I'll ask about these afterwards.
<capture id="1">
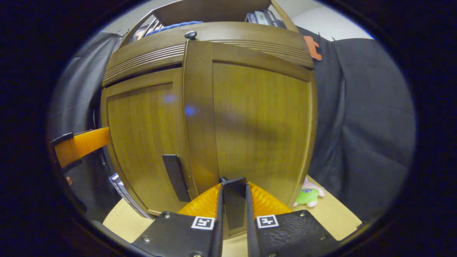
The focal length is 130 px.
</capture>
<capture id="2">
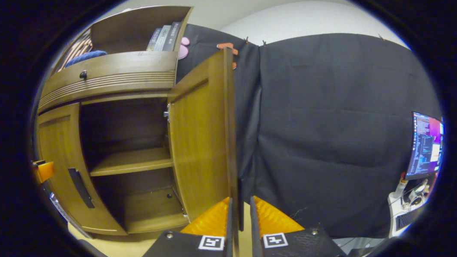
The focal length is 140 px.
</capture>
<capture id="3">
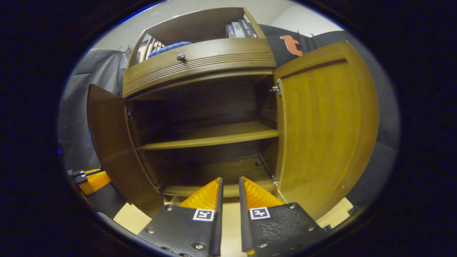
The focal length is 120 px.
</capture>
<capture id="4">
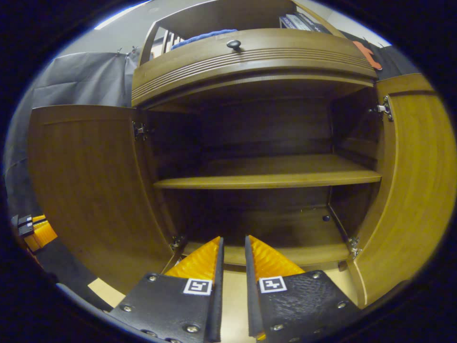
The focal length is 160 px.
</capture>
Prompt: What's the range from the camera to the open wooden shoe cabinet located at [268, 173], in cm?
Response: about 29.6 centimetres

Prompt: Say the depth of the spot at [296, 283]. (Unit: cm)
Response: about 5.4 centimetres

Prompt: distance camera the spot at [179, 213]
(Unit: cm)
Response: about 43.0 centimetres

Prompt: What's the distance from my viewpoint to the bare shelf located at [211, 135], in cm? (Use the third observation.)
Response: about 37.8 centimetres

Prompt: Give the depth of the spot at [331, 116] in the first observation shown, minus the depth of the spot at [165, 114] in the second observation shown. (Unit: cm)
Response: 31.3 centimetres

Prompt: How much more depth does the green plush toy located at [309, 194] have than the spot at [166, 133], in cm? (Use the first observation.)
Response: about 16.7 centimetres

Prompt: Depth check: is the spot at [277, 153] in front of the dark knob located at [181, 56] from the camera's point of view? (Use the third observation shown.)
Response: no

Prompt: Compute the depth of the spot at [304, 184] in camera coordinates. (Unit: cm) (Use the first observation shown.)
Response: about 46.2 centimetres

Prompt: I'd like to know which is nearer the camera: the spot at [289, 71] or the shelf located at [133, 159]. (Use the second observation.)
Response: the shelf located at [133, 159]

